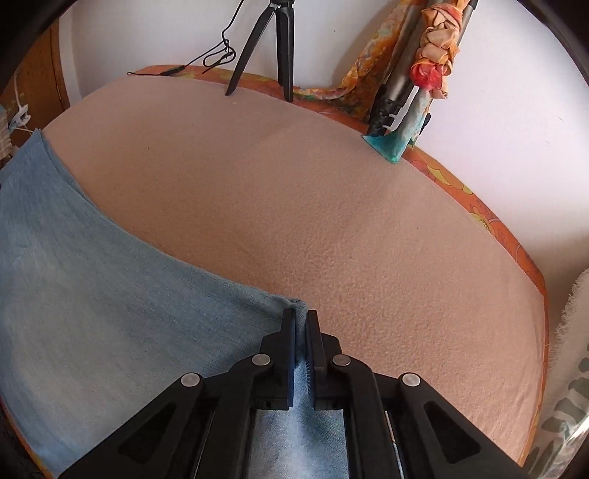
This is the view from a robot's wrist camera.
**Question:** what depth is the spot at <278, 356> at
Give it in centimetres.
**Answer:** roughly 8.2cm

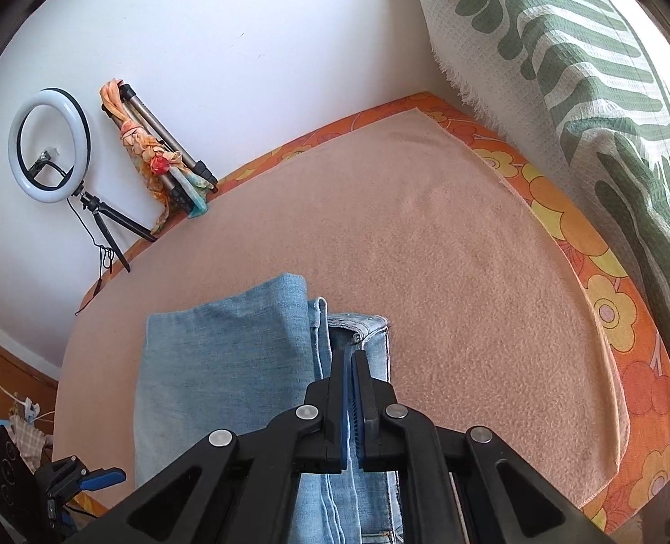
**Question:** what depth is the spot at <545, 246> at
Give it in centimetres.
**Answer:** roughly 18.3cm

